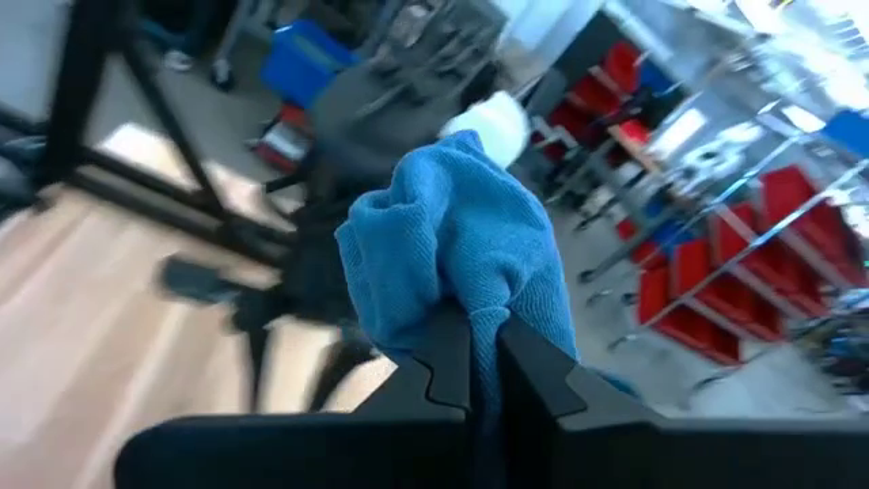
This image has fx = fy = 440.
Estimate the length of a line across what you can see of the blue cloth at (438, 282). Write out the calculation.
True span ≈ 5.7 cm
Edge pixels: (360, 323), (551, 226)
Span in pixels = √((551 − 360)² + (323 − 226)²) = 214 px
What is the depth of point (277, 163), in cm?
202.9
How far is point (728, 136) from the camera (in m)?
3.112
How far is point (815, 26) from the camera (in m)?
4.055
